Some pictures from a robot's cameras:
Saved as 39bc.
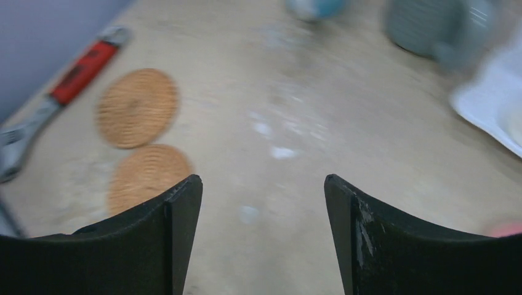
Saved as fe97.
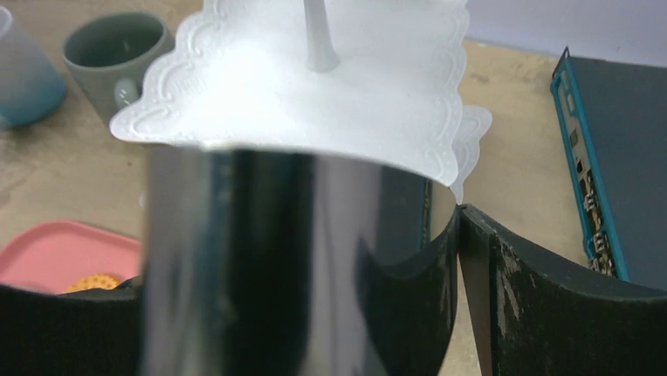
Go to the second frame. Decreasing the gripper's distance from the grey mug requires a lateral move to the left.
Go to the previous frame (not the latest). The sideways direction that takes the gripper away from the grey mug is left.
